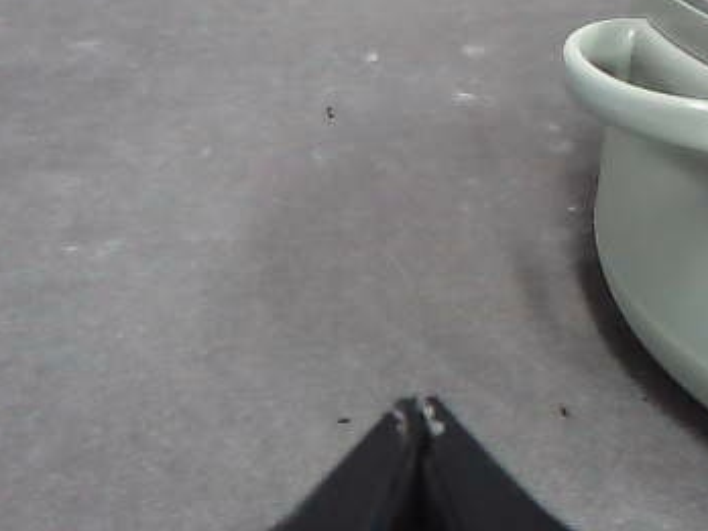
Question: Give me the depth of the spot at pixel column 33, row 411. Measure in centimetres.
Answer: 32.0 centimetres

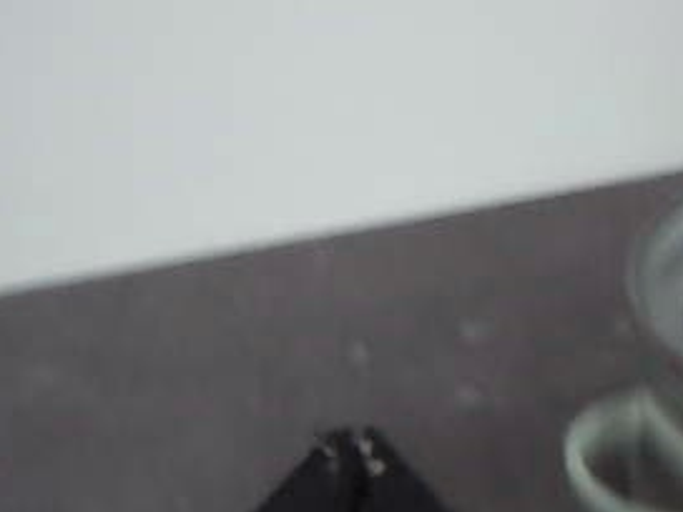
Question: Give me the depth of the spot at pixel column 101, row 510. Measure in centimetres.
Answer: 53.2 centimetres

